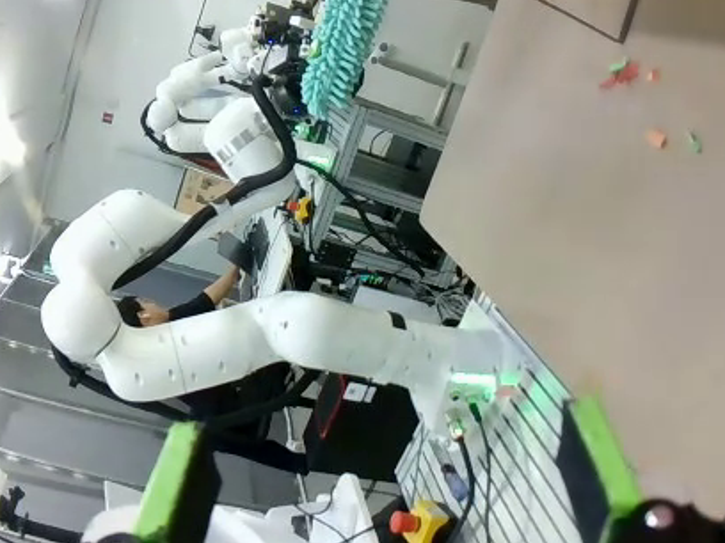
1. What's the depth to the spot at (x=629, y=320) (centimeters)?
approximately 59.7 cm
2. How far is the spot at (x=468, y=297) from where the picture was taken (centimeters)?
approximately 257.7 cm
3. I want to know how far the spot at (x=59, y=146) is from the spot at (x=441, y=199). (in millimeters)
approximately 5399 mm
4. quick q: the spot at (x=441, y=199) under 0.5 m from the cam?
nope
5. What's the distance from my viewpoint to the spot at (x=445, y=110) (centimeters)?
approximately 337.7 cm
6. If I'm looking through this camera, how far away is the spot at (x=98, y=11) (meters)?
approximately 5.072 m
